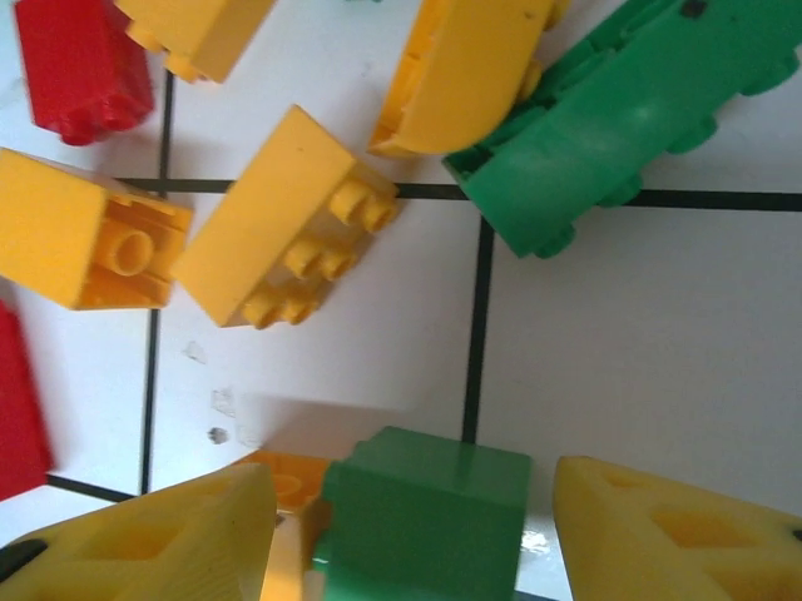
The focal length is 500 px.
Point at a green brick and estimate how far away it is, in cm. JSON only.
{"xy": [430, 507], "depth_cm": 9.1}
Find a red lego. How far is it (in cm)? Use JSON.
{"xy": [90, 90], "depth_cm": 13.9}
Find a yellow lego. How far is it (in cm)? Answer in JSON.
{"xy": [90, 244], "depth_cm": 11.9}
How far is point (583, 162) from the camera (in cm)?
8.7
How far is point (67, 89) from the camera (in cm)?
14.2
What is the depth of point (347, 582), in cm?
9.5
